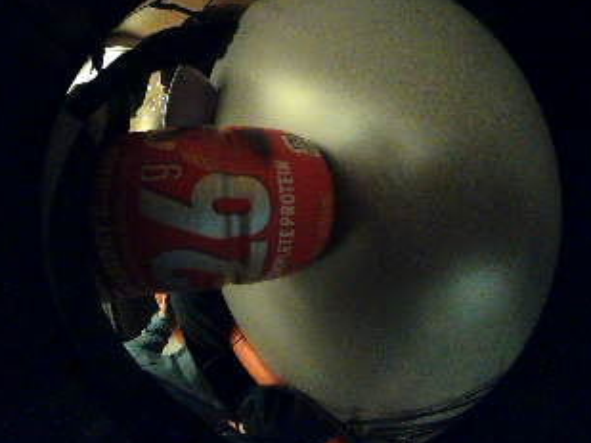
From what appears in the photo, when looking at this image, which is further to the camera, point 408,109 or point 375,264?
point 375,264

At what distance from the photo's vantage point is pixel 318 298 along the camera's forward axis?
99mm

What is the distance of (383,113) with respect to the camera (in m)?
0.047

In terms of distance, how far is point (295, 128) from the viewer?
8.9 cm

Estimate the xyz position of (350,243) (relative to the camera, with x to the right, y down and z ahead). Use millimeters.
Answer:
(30, 12, 75)

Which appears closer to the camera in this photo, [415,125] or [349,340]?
[415,125]

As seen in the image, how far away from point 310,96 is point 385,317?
0.145 m

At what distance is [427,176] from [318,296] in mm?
98

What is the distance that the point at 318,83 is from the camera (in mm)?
69

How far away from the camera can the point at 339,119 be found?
0.066 meters

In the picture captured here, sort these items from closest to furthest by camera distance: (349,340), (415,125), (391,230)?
(415,125), (391,230), (349,340)

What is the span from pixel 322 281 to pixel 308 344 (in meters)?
0.084

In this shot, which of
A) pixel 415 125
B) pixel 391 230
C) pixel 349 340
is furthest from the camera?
pixel 349 340

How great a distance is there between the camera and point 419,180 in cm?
4.4

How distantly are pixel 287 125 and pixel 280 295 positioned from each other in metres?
0.148

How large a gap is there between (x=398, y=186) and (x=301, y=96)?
89 mm

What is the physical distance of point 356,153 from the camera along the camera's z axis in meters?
0.064

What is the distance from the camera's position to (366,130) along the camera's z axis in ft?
0.186

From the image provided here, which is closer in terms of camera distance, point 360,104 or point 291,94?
point 360,104

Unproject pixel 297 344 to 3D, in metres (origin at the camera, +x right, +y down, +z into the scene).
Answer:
(0.001, 0.135, 0.128)

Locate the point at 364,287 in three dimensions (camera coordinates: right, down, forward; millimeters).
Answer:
(38, 38, 72)

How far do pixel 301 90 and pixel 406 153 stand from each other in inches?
3.39

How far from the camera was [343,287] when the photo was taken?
0.082 metres
